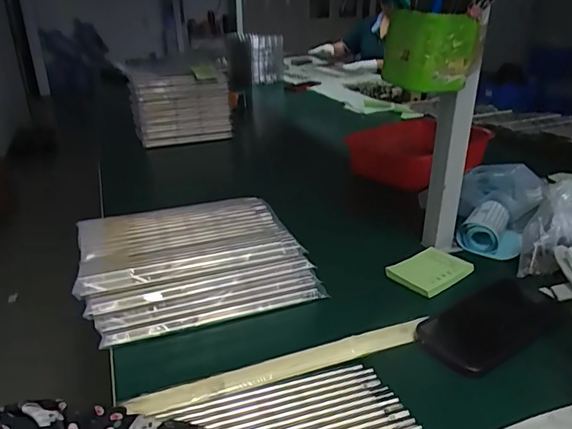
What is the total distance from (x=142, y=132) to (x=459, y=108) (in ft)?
3.03

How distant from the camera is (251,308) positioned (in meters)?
0.55

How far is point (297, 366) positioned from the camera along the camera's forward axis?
1.529ft

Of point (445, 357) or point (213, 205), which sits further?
point (213, 205)

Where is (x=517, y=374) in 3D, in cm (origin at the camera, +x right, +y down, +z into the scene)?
(22.0, 15.2, 45.0)

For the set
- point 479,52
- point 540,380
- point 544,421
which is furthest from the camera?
point 479,52

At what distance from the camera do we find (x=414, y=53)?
1.725ft

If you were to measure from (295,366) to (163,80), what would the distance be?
3.393 feet

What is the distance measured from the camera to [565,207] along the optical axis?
0.60 metres

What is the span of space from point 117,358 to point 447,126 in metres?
0.48

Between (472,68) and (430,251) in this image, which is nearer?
(472,68)

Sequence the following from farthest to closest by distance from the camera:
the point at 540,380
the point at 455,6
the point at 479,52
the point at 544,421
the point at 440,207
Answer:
the point at 440,207
the point at 479,52
the point at 455,6
the point at 540,380
the point at 544,421

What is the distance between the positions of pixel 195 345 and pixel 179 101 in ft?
2.88

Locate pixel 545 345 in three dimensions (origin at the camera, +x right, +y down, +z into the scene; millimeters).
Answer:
(265, 134, 484)

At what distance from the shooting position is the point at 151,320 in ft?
1.68

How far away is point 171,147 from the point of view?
4.249 ft

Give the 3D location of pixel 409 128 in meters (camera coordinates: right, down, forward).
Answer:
(0.301, -0.210, 1.154)

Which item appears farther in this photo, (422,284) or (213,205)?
(213,205)

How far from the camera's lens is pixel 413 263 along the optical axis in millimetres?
640

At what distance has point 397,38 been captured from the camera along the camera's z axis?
1.760ft

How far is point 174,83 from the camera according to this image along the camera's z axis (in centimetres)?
127.7

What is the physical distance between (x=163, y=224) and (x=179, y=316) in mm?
150

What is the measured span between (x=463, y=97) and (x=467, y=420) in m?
0.37
